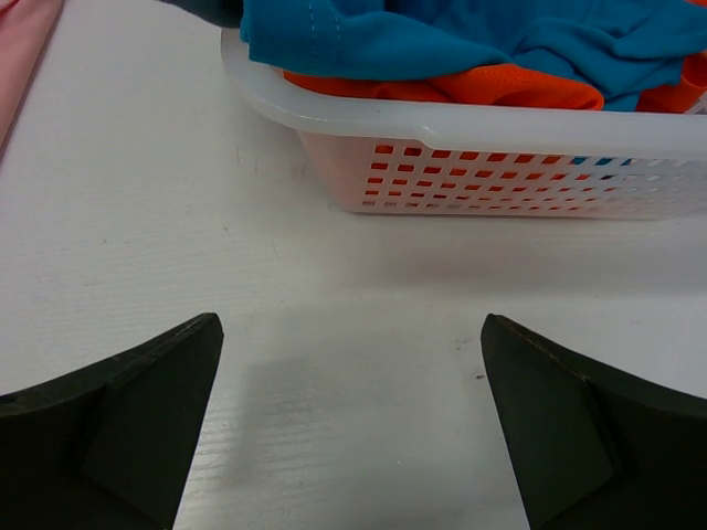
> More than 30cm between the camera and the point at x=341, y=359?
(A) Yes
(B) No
(B) No
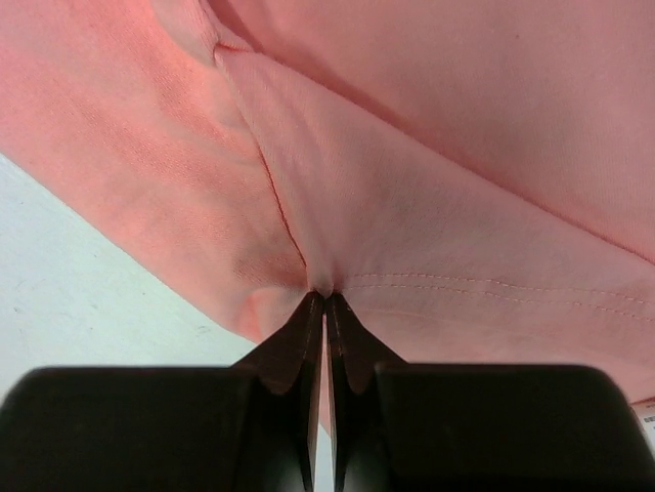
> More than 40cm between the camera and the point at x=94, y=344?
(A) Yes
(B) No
(B) No
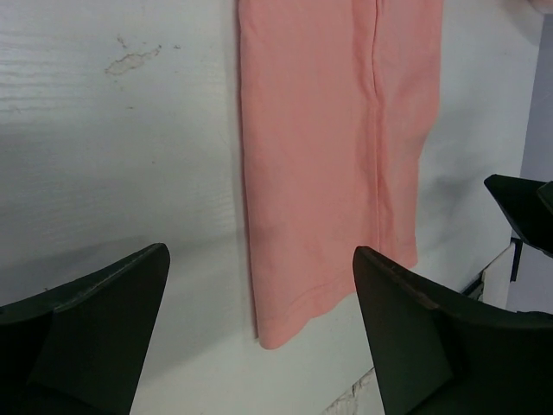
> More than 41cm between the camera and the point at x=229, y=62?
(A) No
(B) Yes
(A) No
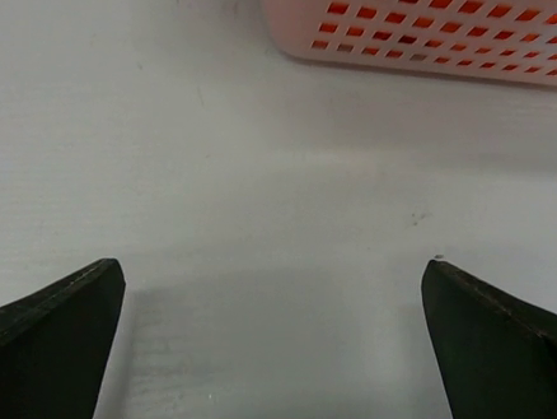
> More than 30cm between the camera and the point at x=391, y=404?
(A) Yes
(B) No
(B) No
